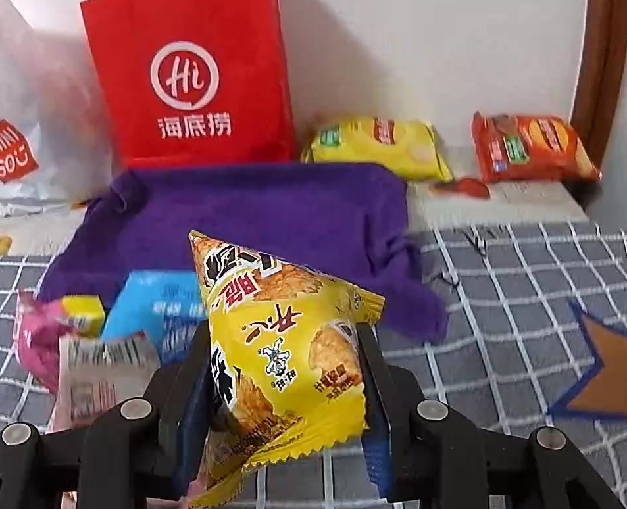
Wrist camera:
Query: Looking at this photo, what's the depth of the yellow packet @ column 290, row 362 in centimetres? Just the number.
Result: 8.6
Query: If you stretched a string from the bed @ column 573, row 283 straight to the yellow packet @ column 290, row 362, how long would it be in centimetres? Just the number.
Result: 37.0
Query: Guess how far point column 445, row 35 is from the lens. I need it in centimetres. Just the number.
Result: 47.3
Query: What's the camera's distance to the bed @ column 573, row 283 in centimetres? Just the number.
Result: 34.4
